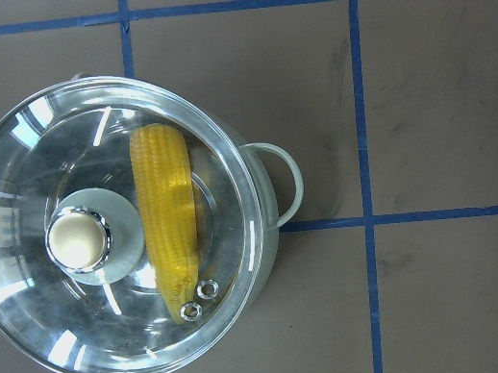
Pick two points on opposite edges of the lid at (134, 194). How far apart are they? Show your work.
True size ≈ 24.4 cm
Edges: (46, 367), (184, 99)
Apparent size = √((184 - 46)² + (367 - 99)²) = 301 px
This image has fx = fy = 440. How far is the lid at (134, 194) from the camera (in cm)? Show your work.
Depth = focal length · true size / apparent size = 440 · 24.4 / 301 = 35.7 cm
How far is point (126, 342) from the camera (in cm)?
38.4
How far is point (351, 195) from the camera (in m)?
0.478
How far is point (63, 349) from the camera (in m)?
0.369
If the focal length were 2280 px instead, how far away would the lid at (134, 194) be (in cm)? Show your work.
Depth = focal length · true size / apparent size = 2280 · 24.4 / 301 = 184.8 cm
